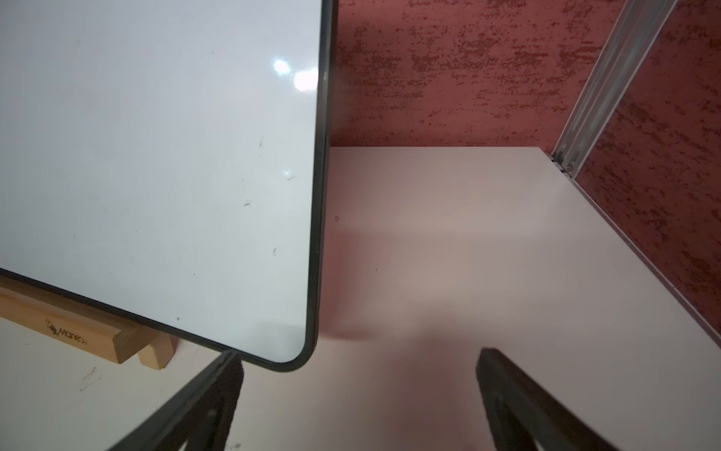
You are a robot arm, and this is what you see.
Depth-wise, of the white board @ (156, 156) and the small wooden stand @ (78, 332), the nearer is the white board.
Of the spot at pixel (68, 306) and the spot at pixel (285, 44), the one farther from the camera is the spot at pixel (68, 306).
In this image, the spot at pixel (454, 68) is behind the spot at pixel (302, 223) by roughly 24.1 centimeters.
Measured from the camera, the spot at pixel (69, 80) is 13.8 centimeters away.
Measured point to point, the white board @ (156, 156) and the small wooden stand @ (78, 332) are 12.2 centimeters apart.
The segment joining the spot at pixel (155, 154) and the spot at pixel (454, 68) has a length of 37.6 centimeters.
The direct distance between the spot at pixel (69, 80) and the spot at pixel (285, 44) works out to 13.2 centimeters.
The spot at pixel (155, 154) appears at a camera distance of 13.4 centimeters.
